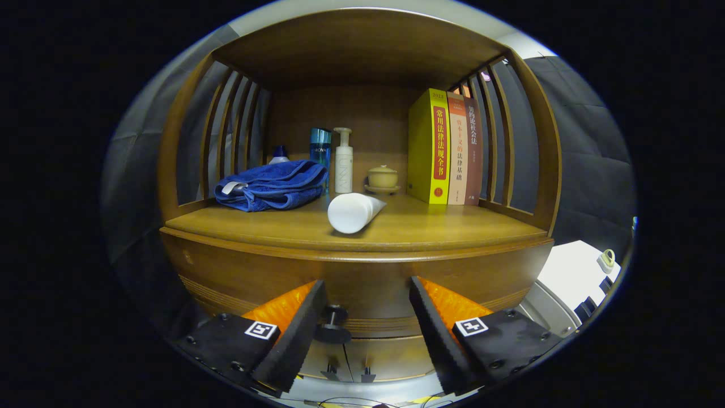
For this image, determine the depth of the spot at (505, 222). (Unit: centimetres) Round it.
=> Approximately 22 centimetres
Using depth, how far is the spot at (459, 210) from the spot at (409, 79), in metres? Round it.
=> Approximately 0.45 metres
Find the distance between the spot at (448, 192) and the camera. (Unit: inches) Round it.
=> Approximately 14 inches
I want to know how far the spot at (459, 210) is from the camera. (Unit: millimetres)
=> Approximately 303 millimetres
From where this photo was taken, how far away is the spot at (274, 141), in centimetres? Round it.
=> Approximately 49 centimetres
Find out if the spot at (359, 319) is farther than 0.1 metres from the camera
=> Yes
